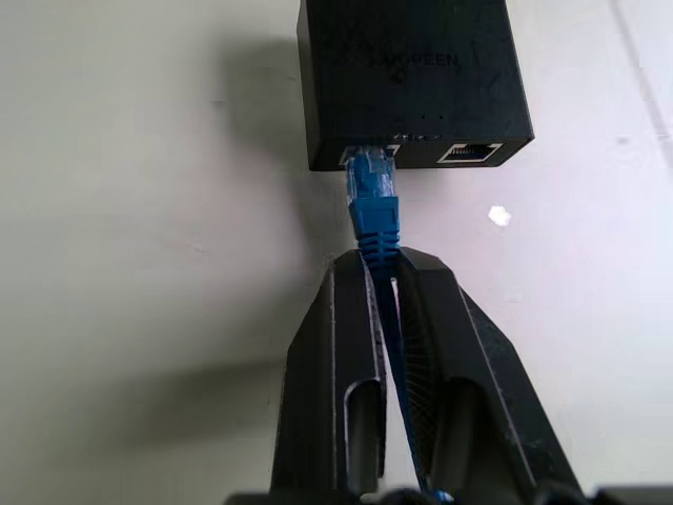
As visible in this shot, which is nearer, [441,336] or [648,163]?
[441,336]

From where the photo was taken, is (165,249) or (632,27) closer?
(165,249)

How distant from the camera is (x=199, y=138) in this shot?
0.108 meters

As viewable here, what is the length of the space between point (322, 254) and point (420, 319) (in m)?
0.045

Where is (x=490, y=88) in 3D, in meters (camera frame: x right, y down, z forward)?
(0.039, -0.040, 0.101)

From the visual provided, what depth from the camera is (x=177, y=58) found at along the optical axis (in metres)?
0.111

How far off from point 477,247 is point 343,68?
0.063 meters

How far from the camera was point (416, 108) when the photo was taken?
95 millimetres

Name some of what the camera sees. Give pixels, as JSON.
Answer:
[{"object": "cable", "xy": [375, 205]}]

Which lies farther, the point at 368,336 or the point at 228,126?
the point at 228,126

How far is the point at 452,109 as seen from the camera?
98 mm

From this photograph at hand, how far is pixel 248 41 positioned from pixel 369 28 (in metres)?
0.039

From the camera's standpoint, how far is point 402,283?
84mm

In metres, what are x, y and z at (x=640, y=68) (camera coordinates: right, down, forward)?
(0.121, -0.072, 0.160)

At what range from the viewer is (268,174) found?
111mm

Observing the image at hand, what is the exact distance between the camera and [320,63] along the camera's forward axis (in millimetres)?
92

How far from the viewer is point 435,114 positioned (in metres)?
0.096
